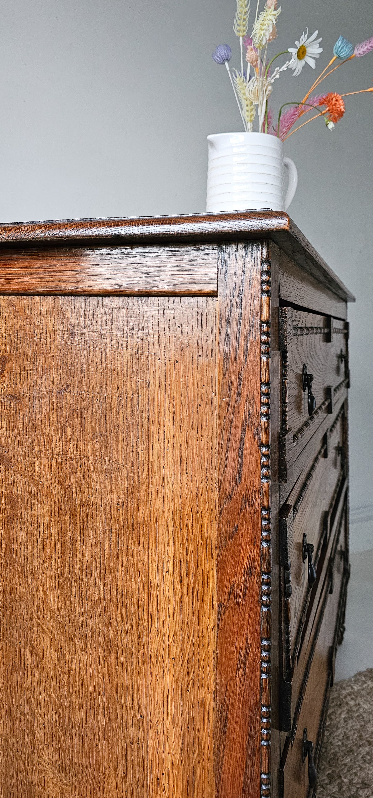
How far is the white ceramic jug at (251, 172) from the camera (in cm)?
85.4
